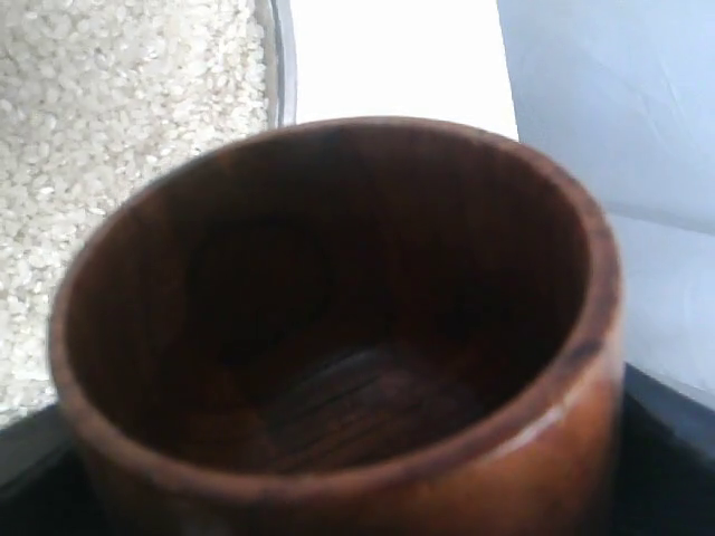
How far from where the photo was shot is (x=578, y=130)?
0.527m

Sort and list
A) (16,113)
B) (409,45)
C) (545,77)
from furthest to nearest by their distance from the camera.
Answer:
(545,77) > (409,45) > (16,113)

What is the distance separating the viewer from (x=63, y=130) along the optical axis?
166 mm

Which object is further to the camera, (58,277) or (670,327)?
(670,327)

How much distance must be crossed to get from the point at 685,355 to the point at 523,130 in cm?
27.4

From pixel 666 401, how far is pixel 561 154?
51.0cm

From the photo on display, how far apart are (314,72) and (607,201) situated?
1.285ft

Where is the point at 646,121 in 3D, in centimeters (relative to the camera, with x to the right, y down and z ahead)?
(25.2, -10.9, 48.4)

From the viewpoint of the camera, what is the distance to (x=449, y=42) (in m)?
0.299

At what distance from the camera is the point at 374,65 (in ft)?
0.874

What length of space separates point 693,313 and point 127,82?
0.534 metres

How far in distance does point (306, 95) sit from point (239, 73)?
59 millimetres

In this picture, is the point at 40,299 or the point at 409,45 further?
the point at 409,45

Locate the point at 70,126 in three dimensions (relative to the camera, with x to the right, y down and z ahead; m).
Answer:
(-0.086, -0.036, 0.167)

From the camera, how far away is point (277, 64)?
0.634 feet

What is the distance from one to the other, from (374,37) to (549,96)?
1.058ft

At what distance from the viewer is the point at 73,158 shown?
16.9 centimetres

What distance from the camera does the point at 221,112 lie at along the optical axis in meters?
0.186

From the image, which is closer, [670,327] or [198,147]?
[198,147]

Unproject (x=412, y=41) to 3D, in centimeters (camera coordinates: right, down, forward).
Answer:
(2.8, -10.4, 28.1)

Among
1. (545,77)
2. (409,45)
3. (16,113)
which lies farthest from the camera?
(545,77)

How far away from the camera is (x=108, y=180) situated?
0.566 ft

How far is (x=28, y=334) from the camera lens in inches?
6.35
